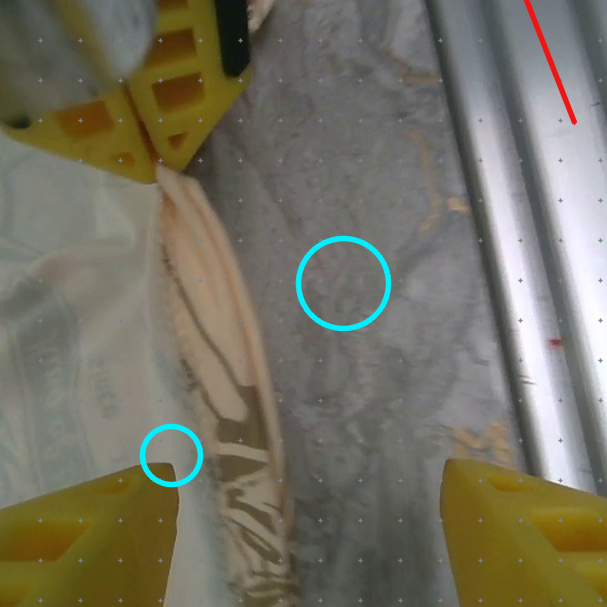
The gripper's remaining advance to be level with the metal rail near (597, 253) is 7.0 centimetres.
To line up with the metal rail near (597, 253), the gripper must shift right.
